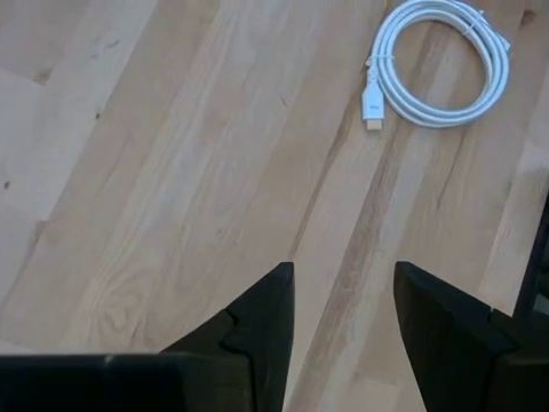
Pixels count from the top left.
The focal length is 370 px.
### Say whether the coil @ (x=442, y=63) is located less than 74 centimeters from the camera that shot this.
Yep

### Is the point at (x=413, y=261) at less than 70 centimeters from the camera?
Yep

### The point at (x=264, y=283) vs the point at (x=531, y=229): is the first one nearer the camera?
Yep

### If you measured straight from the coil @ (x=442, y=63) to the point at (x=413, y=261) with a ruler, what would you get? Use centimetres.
About 19.9 centimeters

